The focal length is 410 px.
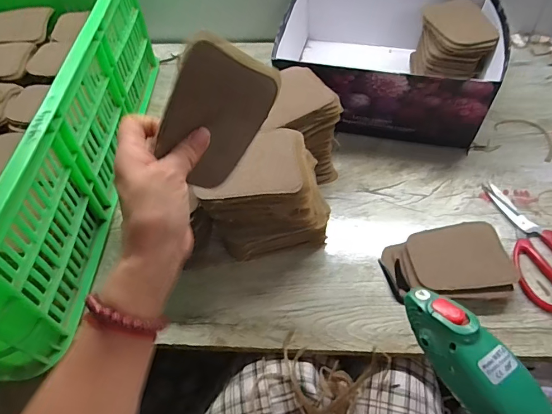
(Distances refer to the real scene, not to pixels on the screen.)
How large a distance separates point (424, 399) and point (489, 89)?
1.272 feet

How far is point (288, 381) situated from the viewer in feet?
1.408

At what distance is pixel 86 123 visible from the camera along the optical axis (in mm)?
503

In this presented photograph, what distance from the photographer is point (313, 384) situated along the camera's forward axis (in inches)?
17.21

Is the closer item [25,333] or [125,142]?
[125,142]

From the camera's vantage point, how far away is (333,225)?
1.795ft

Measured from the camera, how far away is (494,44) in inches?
24.34

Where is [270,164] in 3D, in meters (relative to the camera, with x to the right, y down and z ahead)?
(-0.005, -0.044, 0.420)

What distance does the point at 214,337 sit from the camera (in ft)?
1.502

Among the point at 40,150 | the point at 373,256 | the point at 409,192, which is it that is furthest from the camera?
the point at 409,192

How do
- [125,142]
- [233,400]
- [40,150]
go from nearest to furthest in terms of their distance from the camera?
[125,142], [40,150], [233,400]

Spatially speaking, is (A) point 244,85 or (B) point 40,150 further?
(B) point 40,150

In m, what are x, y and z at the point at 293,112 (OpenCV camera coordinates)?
(0.021, -0.115, 0.494)

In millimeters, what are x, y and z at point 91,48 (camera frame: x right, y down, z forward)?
(-222, -190, 489)

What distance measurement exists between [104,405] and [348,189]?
41.2 centimetres

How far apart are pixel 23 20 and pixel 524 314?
87.9cm

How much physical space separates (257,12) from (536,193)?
25.32 inches

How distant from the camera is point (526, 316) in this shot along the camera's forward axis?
18.07 inches

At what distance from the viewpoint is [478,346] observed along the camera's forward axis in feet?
0.851

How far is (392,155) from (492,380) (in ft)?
1.390

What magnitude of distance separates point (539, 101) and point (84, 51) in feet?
2.236

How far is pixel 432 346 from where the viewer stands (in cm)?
27.6

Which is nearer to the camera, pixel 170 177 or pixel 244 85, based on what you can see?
pixel 170 177
